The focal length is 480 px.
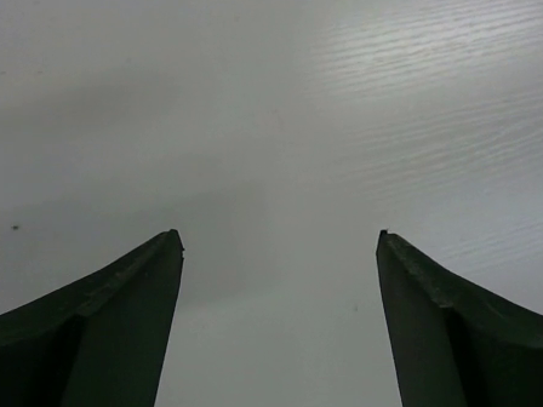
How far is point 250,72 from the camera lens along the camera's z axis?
0.274 metres

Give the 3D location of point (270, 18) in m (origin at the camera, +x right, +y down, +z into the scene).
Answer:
(0.000, -0.105, 0.267)

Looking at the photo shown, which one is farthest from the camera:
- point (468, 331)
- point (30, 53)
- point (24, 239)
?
point (24, 239)

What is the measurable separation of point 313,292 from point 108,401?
0.222 metres

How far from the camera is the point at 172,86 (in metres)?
0.274

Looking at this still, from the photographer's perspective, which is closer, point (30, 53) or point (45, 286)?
point (30, 53)

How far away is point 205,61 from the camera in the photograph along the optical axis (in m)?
0.271

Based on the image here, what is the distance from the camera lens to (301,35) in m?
0.269

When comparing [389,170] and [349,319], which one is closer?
[389,170]

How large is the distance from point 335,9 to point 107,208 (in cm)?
17.9

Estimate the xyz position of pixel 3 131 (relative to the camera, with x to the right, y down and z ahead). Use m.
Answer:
(-0.154, -0.042, 0.278)

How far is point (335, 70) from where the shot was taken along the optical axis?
27.5cm

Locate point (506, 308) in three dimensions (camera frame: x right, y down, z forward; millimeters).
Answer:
(42, 19, 84)

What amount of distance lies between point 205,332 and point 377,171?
0.494 feet

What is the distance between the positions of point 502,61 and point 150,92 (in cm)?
21.0

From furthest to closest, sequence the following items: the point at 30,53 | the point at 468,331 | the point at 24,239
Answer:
the point at 24,239 → the point at 30,53 → the point at 468,331

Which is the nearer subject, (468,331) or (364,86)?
(468,331)

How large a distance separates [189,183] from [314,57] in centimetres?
10.5

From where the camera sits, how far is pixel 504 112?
0.283 m

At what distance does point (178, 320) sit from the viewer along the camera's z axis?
31.0cm

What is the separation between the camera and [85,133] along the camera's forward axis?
280mm

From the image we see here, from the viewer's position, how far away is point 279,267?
0.992 ft

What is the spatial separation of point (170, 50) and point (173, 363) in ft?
0.647
